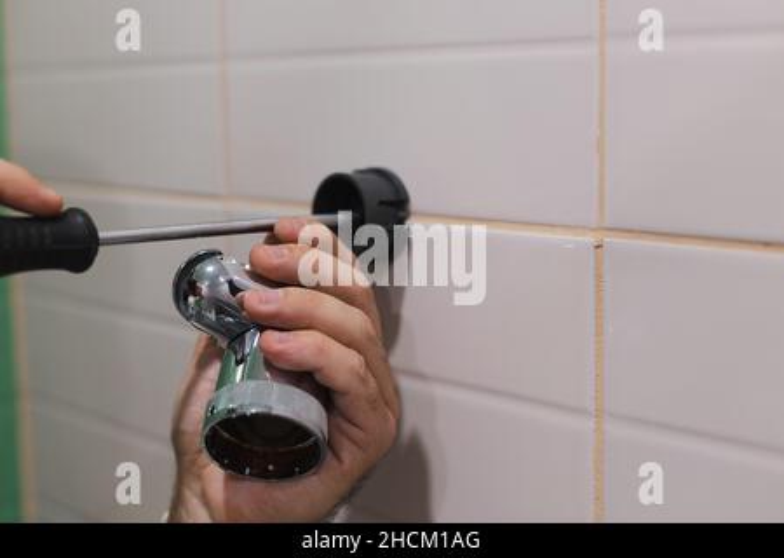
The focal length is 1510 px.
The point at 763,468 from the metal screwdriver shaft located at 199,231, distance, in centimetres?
29.2 cm.
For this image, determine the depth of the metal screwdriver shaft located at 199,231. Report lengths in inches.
29.0 in.
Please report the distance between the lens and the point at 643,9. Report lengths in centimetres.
71.7 cm.
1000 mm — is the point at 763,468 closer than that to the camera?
Yes.
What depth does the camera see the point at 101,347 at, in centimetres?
103.9 cm.
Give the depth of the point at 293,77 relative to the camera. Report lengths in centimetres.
86.8 cm.
